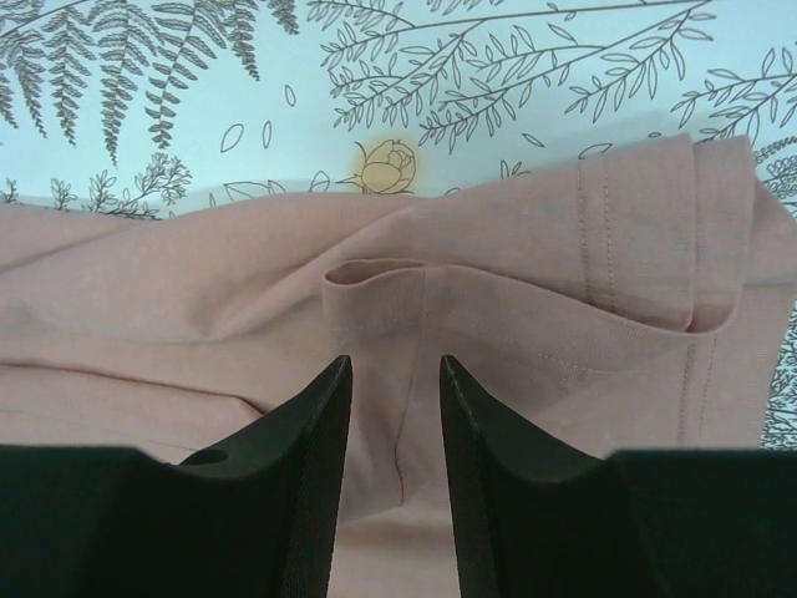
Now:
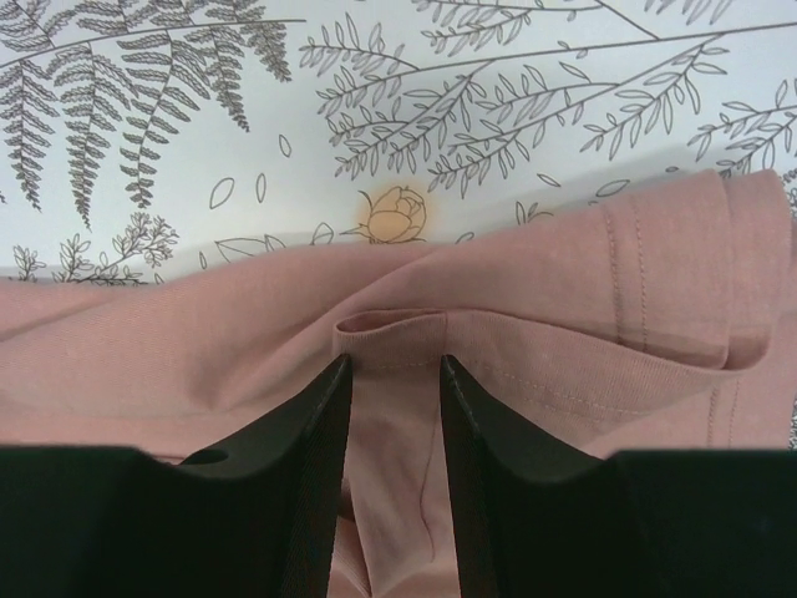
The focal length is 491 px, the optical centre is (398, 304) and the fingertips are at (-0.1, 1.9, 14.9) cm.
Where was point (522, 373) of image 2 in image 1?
[493, 327]
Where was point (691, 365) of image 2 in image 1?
[657, 327]
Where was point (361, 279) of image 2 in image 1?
[350, 227]
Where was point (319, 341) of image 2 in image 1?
[308, 286]
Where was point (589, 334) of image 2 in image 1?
[559, 292]
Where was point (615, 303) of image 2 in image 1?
[583, 260]
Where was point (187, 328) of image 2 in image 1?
[190, 261]
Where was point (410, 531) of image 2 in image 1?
[380, 472]
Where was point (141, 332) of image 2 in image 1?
[149, 261]
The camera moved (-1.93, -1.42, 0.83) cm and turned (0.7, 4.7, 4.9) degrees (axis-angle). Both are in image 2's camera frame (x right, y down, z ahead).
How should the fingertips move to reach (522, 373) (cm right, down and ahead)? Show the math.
Same point in image 1: (493, 327)
Lens distortion: small
Without the rotation = (493, 327) rotated by (-0.7, -4.7, -4.9) degrees = (454, 326)
Disparity in x = 454 - 522 = -68 px
Pixels from centre = 454 - 398 = 56 px
Depth = (focal length × move right - pixels from centre × move ahead) / disparity = (491 × (-1.93) - 56 × 0.83) / (-68) = (-947.63 - 46.48) / (-68) = -994.11 / (-68) = 14.6 cm
Right of the camera = (x - centre x) × depth / focal length = (522 - 398) × 14.6 / 491 = 3.7 cm
Down from the camera = (y - centre y) × depth / focal length = (373 - 304) × 14.6 / 491 = 2.1 cm
Offset = (right, down, depth) - fingertips = (3.7, 2.1, 14.6) - (-0.1, 1.9, 14.9) = (3.8, 0.2, -0.3) cm
Is that point where the fingertips would close? maybe
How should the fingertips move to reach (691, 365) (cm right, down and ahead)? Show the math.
Same point in image 1: (657, 327)
Lens distortion: small
Without the rotation = (657, 327) rotated by (-0.7, -4.7, -4.9) degrees = (609, 312)
Disparity in x = 609 - 691 = -82 px
Pixels from centre = 609 - 398 = 211 px
Depth = (focal length × move right - pixels from centre × move ahead) / disparity = (491 × (-1.93) - 211 × 0.83) / (-82) = (-947.63 - 175.13) / (-82) = -1122.76 / (-82) = 13.7 cm
Right of the camera = (x - centre x) × depth / focal length = (691 - 398) × 13.7 / 491 = 8.2 cm
Down from the camera = (y - centre y) × depth / focal length = (365 - 304) × 13.7 / 491 = 1.7 cm
Offset = (right, down, depth) - fingertips = (8.2, 1.7, 13.7) - (-0.1, 1.9, 14.9) = (8.3, -0.2, -1.2) cm
Is that point where the fingertips would close? no
